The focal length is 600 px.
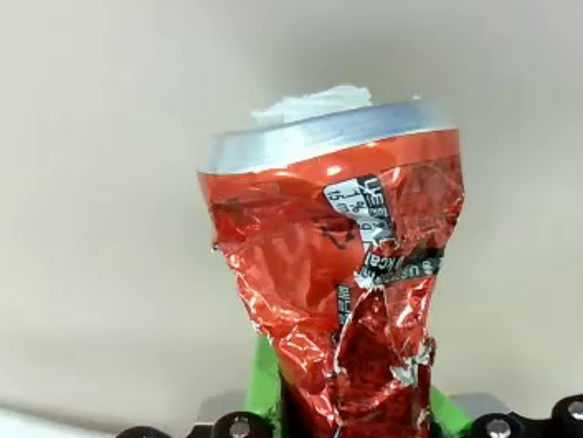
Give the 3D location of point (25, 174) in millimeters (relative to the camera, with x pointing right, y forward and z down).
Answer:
(-114, 240, -19)

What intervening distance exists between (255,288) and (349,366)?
0.077ft

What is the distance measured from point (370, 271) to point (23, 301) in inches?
8.18

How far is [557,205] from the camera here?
239mm

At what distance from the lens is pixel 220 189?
0.109 metres

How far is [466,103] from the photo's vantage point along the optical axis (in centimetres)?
22.7

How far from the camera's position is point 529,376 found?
0.265m

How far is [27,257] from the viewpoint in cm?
25.2

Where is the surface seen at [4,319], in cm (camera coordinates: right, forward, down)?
(-13.8, 26.3, 4.9)

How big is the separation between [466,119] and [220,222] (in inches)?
5.85

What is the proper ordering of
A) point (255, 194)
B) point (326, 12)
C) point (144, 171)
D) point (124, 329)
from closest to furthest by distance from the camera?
point (255, 194) → point (326, 12) → point (144, 171) → point (124, 329)

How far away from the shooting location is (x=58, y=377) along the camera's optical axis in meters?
0.272

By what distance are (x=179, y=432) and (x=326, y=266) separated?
0.675ft

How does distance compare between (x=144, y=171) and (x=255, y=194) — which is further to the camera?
(x=144, y=171)

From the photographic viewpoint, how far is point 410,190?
105 mm

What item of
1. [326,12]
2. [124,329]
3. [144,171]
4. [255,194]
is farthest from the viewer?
[124,329]

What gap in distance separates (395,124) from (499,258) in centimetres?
16.2

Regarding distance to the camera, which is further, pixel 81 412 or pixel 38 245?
pixel 81 412

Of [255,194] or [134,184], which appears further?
[134,184]

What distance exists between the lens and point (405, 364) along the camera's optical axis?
4.52 inches

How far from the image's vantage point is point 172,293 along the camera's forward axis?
0.838 feet

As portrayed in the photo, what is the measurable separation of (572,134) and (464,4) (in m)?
0.071

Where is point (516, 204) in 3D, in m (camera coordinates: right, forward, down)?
(0.094, 0.239, -0.006)
